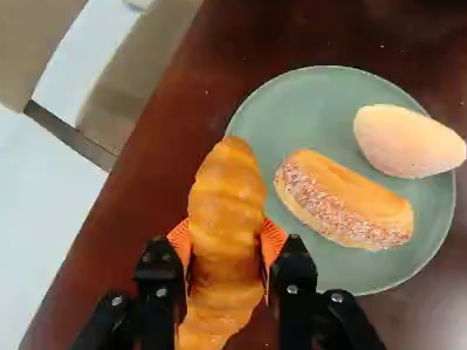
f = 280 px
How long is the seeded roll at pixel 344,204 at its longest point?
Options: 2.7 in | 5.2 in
5.2 in
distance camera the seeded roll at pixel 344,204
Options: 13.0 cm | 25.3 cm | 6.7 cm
25.3 cm
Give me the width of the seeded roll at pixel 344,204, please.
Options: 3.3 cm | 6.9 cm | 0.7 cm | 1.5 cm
6.9 cm
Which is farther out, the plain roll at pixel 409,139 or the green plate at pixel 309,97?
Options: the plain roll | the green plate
the green plate
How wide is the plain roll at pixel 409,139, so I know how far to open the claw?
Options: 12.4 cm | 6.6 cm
6.6 cm
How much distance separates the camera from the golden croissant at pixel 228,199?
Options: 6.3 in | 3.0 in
6.3 in
